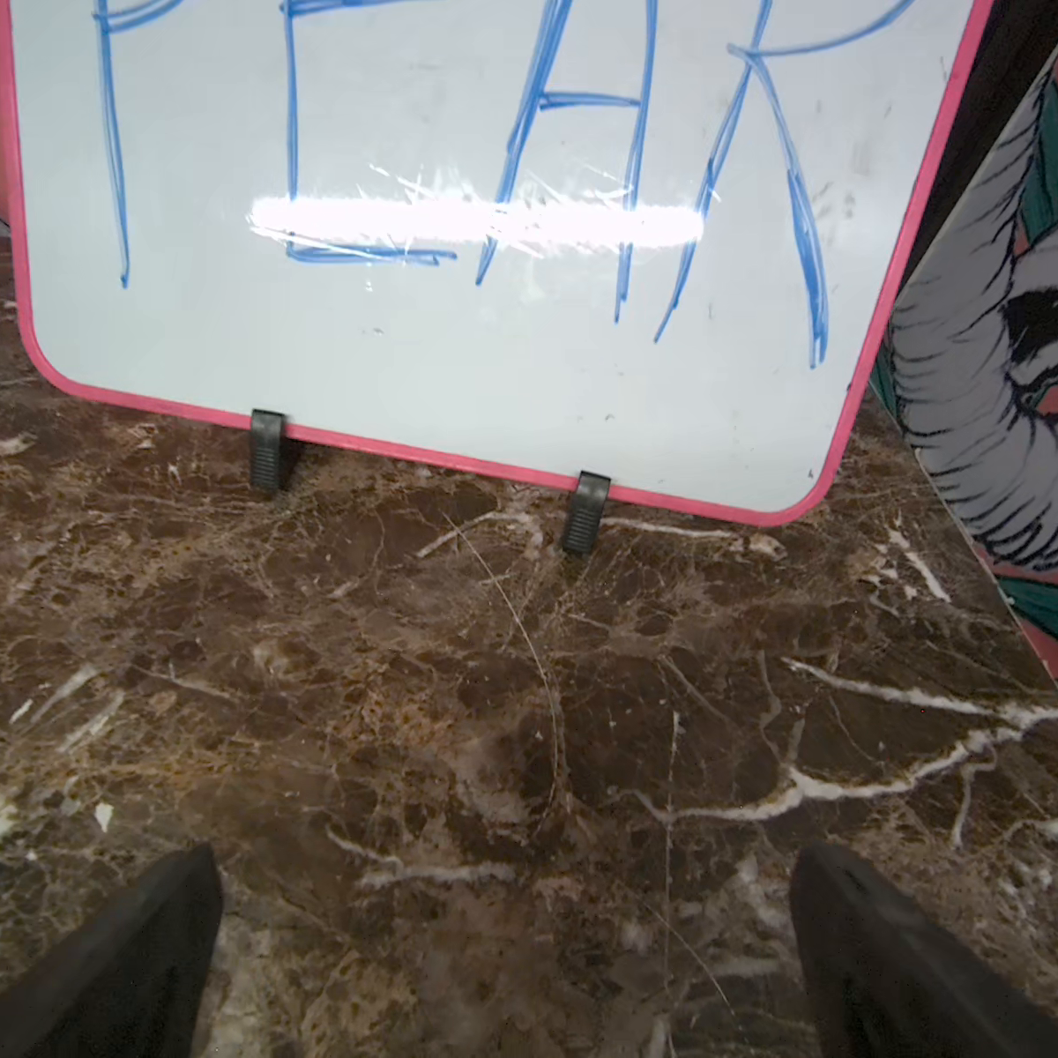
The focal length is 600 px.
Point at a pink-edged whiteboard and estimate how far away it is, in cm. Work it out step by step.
Position in the image: (524, 240)
Edges: (16, 262), (903, 262)
Size in the image = 903 − 16 = 887 px
Actual size ≈ 34.5 cm
Distance from the camera = focal length × actual size / size in the image = 600 × 34.5 / 887 = 23.3 cm
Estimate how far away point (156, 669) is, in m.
0.212
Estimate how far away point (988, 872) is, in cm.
20.0
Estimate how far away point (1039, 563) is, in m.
0.312
